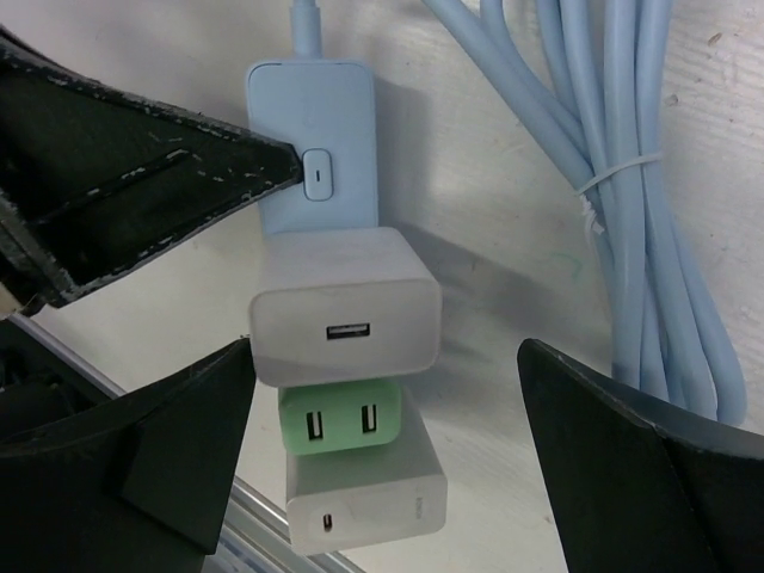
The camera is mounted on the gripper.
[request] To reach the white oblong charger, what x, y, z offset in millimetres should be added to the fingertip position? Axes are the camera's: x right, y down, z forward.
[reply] (-8, 52, 7)
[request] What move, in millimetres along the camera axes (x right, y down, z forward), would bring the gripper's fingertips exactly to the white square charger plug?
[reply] (-11, -11, -19)
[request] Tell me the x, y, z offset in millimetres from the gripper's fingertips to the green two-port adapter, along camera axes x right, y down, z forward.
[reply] (-15, 25, 6)
